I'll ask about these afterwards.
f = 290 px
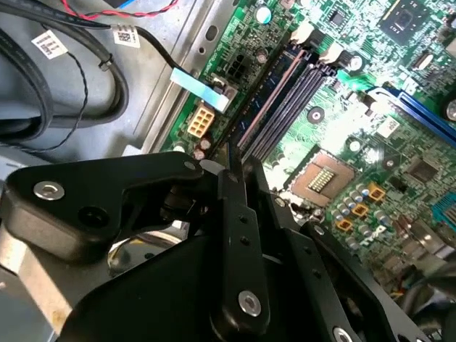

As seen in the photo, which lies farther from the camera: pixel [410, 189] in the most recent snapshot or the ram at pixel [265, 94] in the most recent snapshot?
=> Pixel [410, 189] in the most recent snapshot sits farther back.
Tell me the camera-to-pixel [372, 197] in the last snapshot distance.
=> The depth is 22.6 cm.
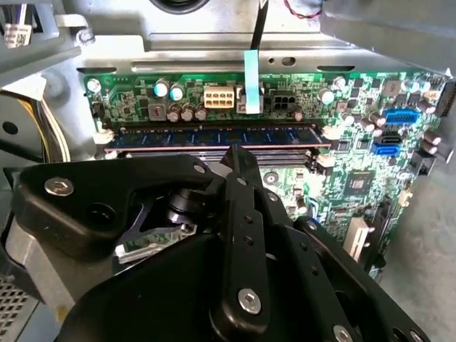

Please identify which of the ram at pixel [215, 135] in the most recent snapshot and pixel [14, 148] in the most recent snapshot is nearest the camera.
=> I'd say the ram at pixel [215, 135] in the most recent snapshot.
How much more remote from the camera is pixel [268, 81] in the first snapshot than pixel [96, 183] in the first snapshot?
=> 9.1 cm behind.
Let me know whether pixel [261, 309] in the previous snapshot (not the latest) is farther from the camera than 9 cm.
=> No.
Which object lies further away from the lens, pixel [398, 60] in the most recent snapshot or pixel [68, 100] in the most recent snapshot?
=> The farther one is pixel [68, 100] in the most recent snapshot.
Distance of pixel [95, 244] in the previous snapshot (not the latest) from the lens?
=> 6.3 cm or so.
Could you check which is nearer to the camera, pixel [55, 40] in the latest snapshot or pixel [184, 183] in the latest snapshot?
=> Pixel [184, 183] in the latest snapshot is closer to the camera.
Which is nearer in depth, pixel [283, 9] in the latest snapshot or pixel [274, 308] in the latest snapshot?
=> Pixel [274, 308] in the latest snapshot is closer to the camera.
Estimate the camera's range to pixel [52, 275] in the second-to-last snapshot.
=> 6.1 cm.
